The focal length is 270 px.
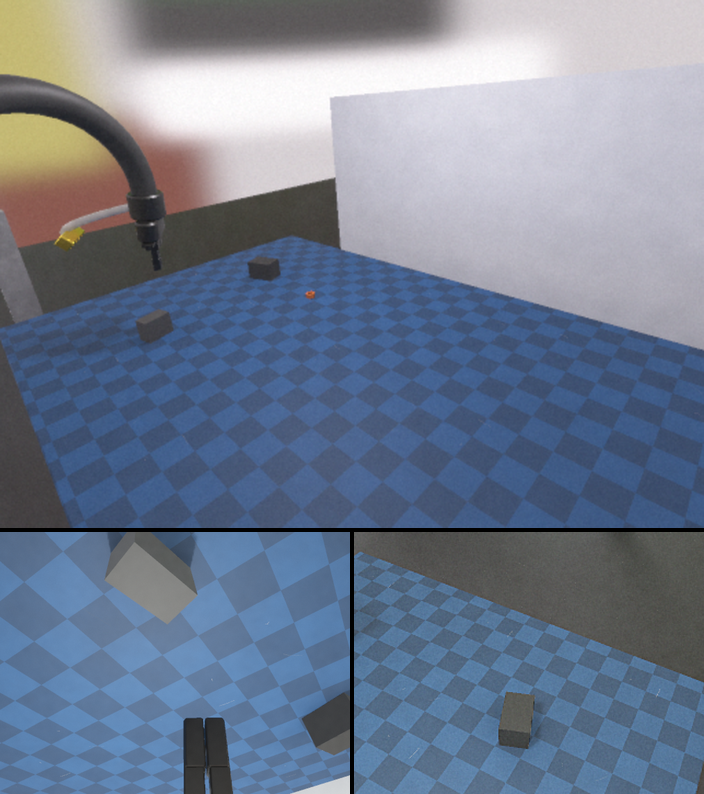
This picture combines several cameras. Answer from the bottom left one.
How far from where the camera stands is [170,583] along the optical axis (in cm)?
18.0

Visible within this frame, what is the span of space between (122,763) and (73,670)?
210 millimetres

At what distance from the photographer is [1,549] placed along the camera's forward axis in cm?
20.0

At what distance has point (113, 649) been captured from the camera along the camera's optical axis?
0.271 m

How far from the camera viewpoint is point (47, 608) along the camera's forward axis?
23.5 centimetres

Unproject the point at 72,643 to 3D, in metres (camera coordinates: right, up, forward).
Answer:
(-0.097, 0.019, 0.263)

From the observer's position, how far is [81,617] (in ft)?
0.800

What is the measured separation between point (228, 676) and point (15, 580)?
224mm

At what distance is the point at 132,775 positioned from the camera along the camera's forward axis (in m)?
0.462

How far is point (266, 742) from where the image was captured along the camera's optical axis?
1.394 feet

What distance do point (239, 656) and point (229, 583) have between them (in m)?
0.089

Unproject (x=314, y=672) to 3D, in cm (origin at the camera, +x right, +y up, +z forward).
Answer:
(16.6, -1.2, 31.9)

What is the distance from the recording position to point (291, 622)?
0.265 metres

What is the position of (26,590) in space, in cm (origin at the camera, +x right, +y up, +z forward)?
(-12.0, 5.9, 22.2)

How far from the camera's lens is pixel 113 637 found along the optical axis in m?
0.261

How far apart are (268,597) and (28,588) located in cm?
20.4
